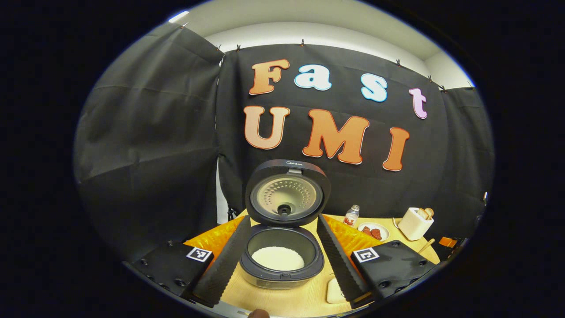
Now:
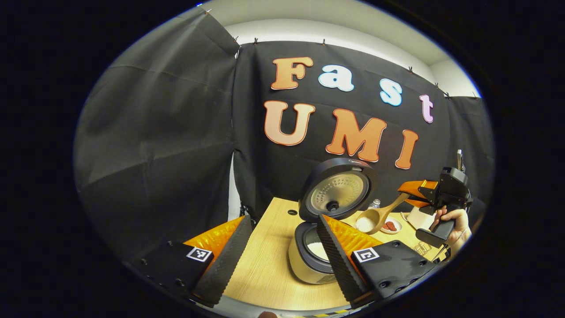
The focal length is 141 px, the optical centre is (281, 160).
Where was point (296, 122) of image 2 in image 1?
[272, 126]
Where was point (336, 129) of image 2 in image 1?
[312, 131]
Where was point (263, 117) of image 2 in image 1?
[243, 122]
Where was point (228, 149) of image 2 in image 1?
[213, 153]
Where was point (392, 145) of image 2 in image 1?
[377, 145]
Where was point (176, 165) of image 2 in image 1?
[161, 168]
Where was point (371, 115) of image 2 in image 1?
[351, 113]
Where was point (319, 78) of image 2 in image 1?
[295, 80]
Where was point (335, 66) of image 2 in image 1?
[312, 66]
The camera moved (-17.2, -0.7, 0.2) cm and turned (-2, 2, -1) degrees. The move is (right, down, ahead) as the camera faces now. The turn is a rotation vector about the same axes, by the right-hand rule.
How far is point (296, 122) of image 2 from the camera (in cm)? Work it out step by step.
Match in image 1: (272, 126)
Lens distortion: too large to triangulate
Depth by eye ≈ 84.5 cm
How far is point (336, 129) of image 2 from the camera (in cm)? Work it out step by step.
Match in image 1: (312, 131)
Lens distortion: too large to triangulate
Depth by eye ≈ 78.7 cm
